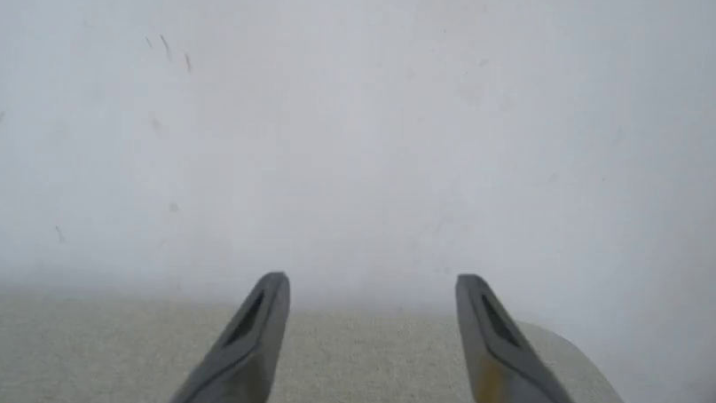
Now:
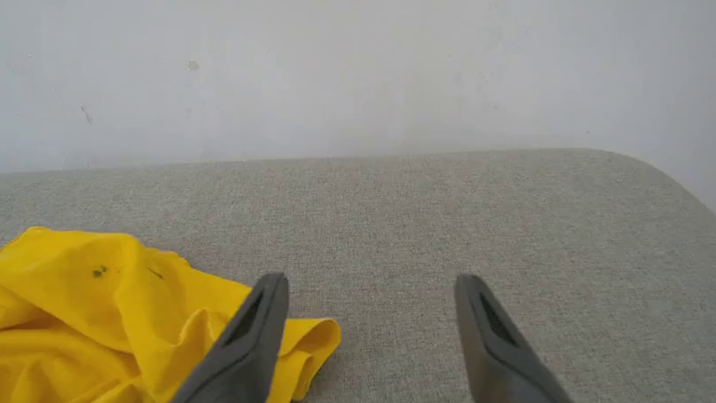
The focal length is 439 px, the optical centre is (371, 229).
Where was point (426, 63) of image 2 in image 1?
[387, 228]
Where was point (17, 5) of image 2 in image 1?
[13, 135]
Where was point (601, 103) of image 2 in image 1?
[539, 275]
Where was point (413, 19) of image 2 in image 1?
[378, 194]
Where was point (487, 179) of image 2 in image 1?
[427, 359]
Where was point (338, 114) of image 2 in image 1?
[302, 260]
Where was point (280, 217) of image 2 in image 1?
hidden
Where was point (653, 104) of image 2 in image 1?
[584, 281]
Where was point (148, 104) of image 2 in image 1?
[122, 231]
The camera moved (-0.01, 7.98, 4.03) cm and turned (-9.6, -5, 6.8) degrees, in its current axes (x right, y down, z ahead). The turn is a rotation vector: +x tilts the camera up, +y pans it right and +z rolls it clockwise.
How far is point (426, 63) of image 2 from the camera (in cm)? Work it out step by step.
In image 1: (387, 228)
Lens distortion: small
With the camera's turn undone = (387, 228) rotated by (9.6, 5, -6.8) degrees = (421, 149)
Disparity in y = 149 - 63 = 86 px
Pixels from centre = 149 - 229 = -80 px
Depth = (focal length * move down - pixels from centre * move ahead) / disparity = (439 * 7.98 - (-80) * 4.03) / 86 = (3503.22 - (-322.4)) / 86 = 3825.62 / 86 = 44.5 cm
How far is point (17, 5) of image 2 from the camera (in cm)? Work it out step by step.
In image 1: (13, 135)
Lens distortion: too large to triangulate
Estimated depth: about 38.1 cm
